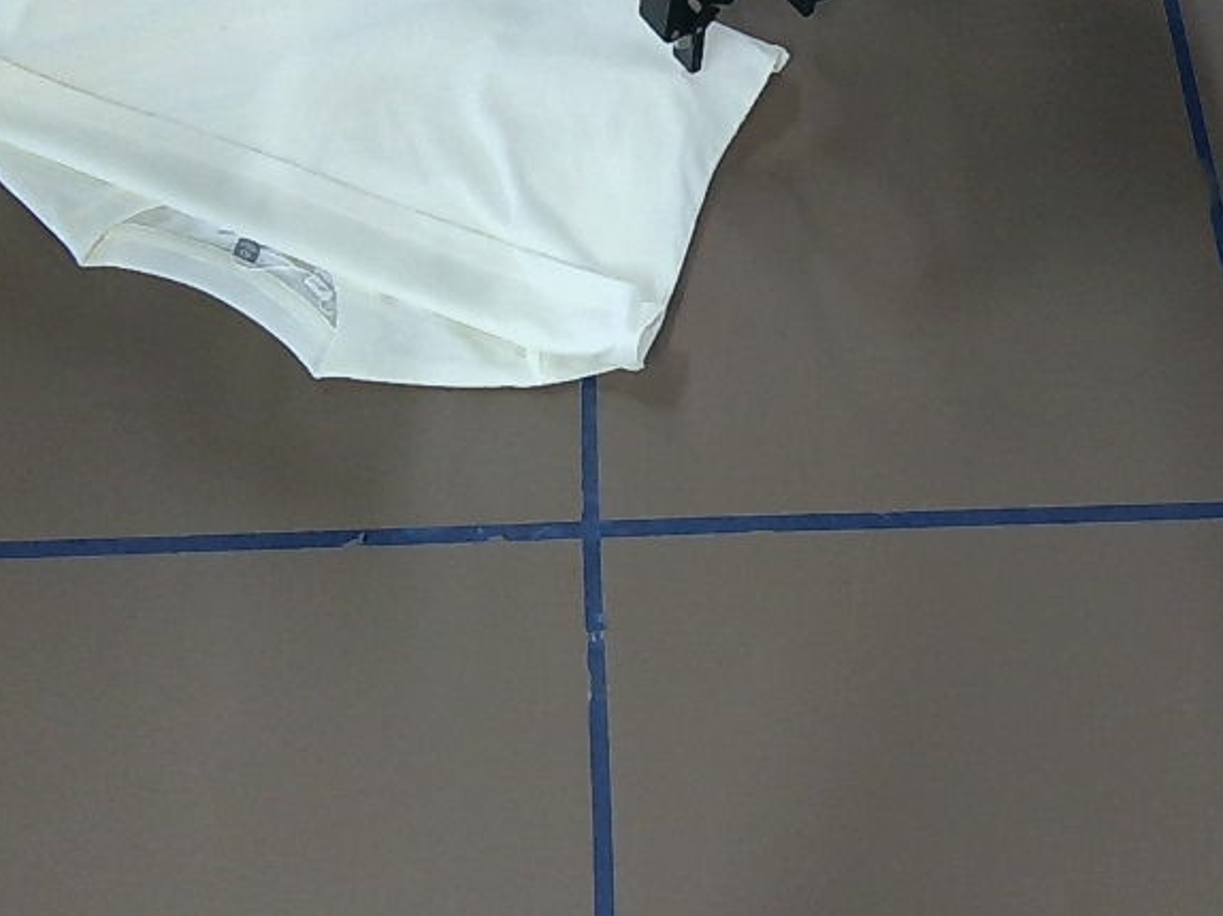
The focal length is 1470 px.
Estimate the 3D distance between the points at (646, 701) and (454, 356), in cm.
23.3
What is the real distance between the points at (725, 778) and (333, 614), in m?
0.231
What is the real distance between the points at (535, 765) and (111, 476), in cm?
29.4
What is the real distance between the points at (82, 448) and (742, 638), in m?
0.392
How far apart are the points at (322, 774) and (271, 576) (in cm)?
11.2
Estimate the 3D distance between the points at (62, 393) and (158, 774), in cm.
23.0
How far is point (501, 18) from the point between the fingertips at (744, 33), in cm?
15.9
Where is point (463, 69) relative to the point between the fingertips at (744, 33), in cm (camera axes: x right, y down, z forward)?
-18.1, 1.9, 2.0
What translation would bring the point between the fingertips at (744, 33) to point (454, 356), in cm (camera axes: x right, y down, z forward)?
-17.4, 20.4, -5.7
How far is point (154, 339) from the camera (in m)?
0.873
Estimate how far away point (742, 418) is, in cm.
86.7
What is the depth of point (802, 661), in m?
0.810
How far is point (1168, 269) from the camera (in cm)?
92.2
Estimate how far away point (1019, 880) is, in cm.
76.3
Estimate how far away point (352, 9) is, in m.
0.964
